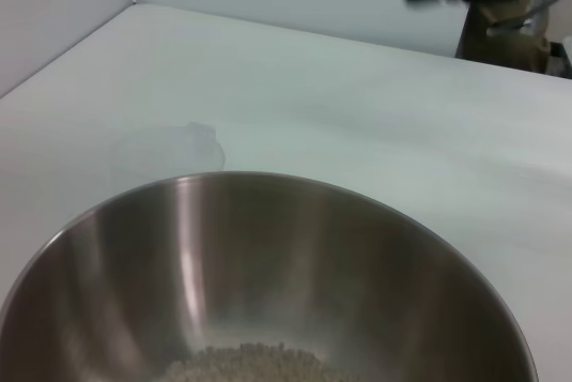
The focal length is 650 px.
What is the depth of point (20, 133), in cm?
55.3
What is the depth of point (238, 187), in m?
0.38
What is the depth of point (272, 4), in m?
0.78
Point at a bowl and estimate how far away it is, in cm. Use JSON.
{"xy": [186, 264], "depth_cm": 37.5}
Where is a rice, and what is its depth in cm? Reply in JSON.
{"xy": [254, 380], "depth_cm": 35.6}
